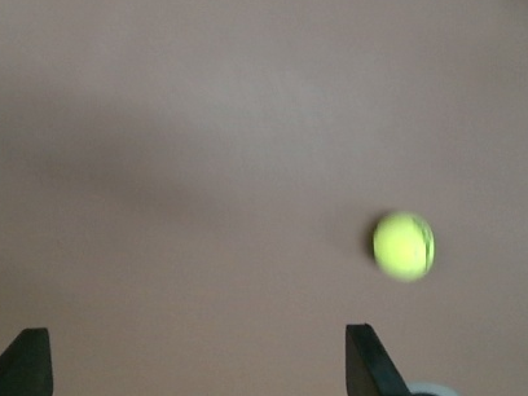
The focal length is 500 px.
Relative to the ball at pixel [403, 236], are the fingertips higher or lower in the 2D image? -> lower
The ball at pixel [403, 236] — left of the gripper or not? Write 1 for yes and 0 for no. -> 0
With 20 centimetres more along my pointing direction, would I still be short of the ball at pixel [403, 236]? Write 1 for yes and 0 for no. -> 1
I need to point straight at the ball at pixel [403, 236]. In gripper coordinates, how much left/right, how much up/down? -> right by 20.2 centimetres, down by 7.8 centimetres
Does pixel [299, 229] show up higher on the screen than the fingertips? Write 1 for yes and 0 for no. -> 1
